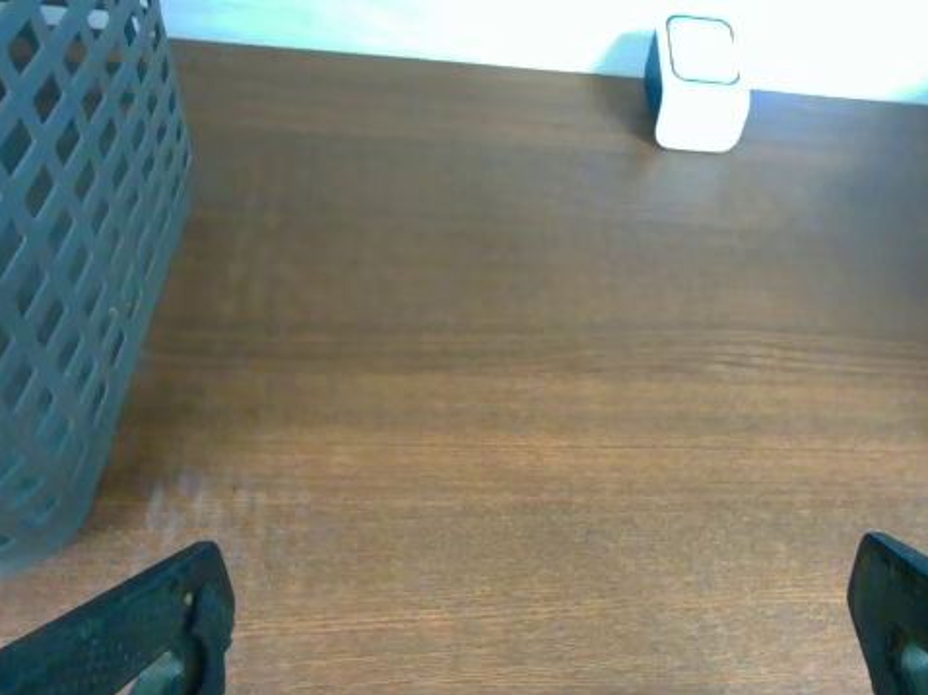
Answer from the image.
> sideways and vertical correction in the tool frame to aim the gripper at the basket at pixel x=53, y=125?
left 21.8 cm and up 4.0 cm
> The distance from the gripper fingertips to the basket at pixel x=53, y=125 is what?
31.3 cm
